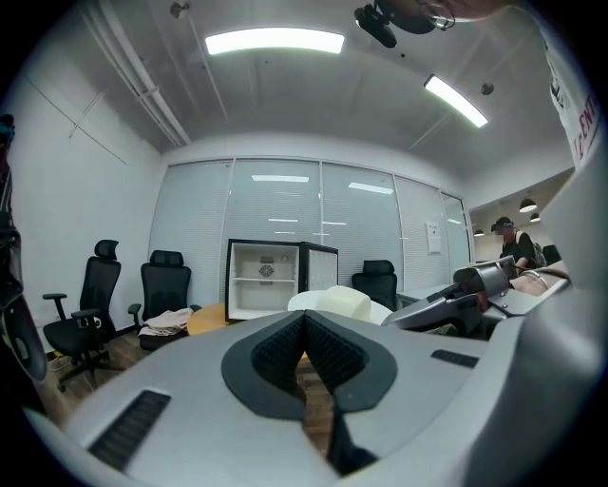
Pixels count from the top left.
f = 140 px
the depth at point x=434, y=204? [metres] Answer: 1.799
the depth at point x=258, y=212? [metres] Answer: 1.456
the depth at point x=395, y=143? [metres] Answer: 1.872
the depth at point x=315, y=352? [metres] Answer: 0.087
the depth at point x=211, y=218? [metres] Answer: 1.389
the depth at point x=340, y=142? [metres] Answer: 1.740
